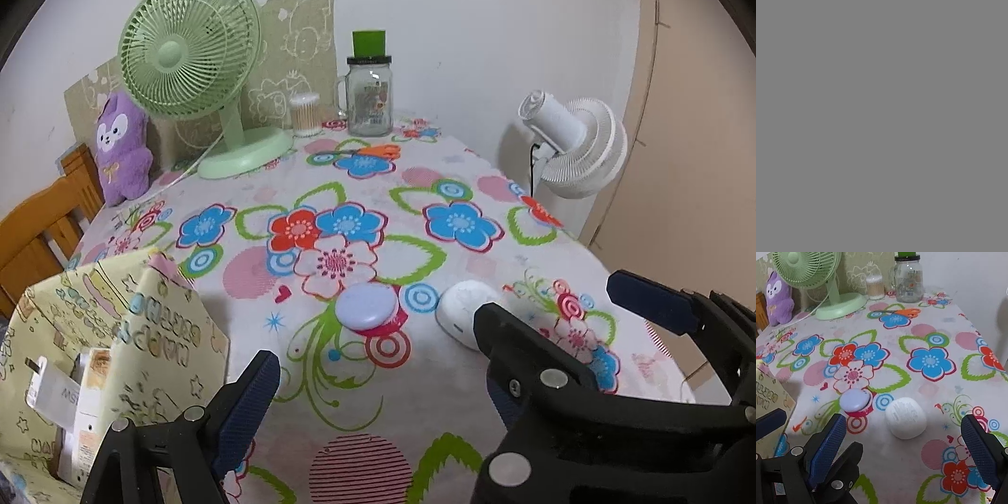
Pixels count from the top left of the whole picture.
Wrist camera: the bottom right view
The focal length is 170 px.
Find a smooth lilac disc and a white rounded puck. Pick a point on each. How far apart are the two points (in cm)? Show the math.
Smooth lilac disc: pixel (854, 400), depth ≈ 22.5 cm
White rounded puck: pixel (905, 418), depth ≈ 18.8 cm
Gap in the image plane ≈ 7.1 cm
Depth gap = 22.5 − 18.8 = 3.7 cm
Total distance = √(gap in the image plane² + depth gap²) = √(7.1² + 3.7²) = 8.0 cm
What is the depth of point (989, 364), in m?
0.267
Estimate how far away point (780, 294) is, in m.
0.430
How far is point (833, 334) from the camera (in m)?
0.379
